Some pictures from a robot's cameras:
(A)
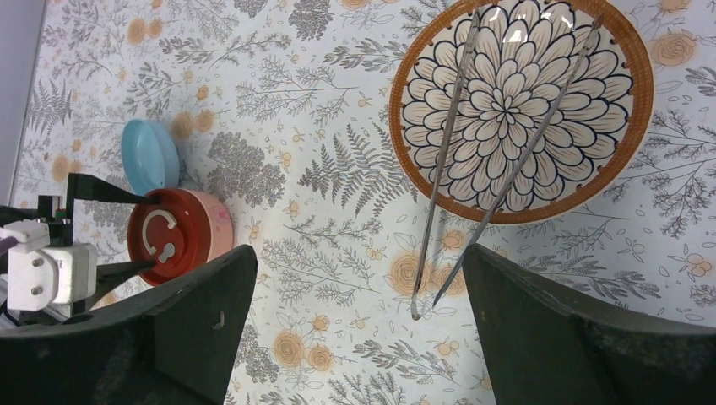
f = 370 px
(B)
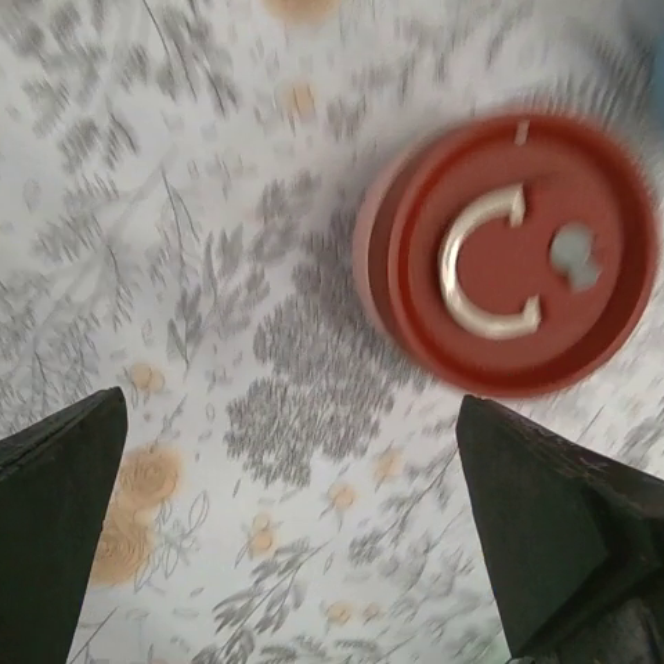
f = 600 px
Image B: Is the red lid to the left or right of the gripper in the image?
right
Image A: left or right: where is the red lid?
left
